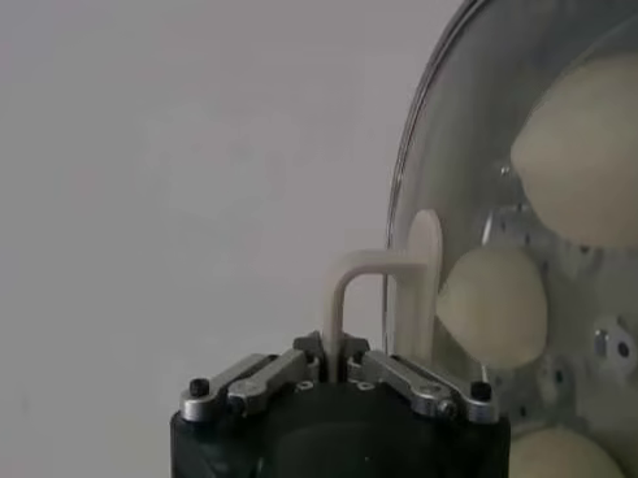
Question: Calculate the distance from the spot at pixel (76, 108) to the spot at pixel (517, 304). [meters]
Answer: Approximately 0.442 m.

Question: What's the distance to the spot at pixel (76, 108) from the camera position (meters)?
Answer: The depth is 0.429 m.

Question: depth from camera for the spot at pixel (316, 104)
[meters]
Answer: Close to 0.458 m.

